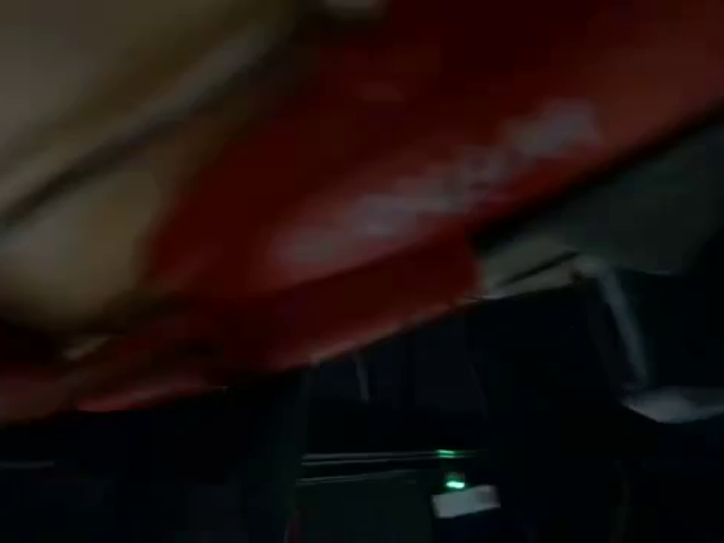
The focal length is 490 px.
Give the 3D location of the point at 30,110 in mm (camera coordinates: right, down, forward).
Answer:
(-32, -15, 46)

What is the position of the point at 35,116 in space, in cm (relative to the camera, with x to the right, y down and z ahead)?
(-3.2, -1.5, 4.6)

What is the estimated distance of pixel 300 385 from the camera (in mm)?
89

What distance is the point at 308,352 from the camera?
0.078 metres

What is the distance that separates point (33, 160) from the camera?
5.1 centimetres

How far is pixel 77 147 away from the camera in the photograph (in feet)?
0.166

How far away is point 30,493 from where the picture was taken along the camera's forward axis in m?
0.034

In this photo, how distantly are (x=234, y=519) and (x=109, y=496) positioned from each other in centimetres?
2.6

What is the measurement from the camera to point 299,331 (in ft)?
0.247

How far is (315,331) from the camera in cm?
7.5

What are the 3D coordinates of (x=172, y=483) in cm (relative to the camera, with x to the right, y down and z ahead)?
(-1.6, 1.8, 4.1)

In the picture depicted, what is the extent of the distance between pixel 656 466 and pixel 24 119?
78 mm

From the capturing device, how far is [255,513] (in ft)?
0.215

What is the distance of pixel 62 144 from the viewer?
0.050 m
